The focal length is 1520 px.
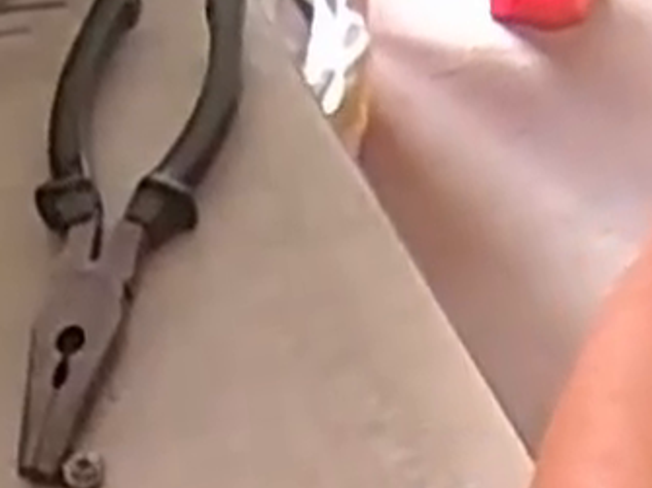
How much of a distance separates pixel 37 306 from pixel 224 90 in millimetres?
99

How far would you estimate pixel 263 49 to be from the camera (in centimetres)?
50.0

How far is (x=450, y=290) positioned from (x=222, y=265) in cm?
110.0

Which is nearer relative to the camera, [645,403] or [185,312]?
[645,403]

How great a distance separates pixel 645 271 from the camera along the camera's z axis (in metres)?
0.35

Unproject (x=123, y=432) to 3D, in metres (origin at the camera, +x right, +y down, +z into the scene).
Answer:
(-0.051, 0.048, 0.403)

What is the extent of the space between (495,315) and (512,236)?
99mm

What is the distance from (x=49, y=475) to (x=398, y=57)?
1255 millimetres

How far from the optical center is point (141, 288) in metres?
0.44

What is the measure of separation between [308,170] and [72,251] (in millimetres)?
76

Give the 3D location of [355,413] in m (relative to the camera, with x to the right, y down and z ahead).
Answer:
(0.008, 0.045, 0.408)

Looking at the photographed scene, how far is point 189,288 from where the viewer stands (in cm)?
44.0

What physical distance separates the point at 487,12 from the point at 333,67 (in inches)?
34.09

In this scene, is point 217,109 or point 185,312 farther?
point 217,109

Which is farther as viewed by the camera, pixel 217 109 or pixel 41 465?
pixel 217 109

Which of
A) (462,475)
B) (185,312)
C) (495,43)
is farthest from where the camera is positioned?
(495,43)

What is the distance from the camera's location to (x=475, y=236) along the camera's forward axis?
1582 millimetres

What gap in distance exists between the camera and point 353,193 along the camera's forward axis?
46.1 cm

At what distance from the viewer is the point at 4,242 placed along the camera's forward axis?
0.45 m

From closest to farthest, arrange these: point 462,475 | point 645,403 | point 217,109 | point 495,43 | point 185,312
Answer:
point 645,403, point 462,475, point 185,312, point 217,109, point 495,43

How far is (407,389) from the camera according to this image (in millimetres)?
410

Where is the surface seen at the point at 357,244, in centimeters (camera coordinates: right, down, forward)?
(0.9, 0.0, 45.1)

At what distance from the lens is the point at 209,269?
444mm
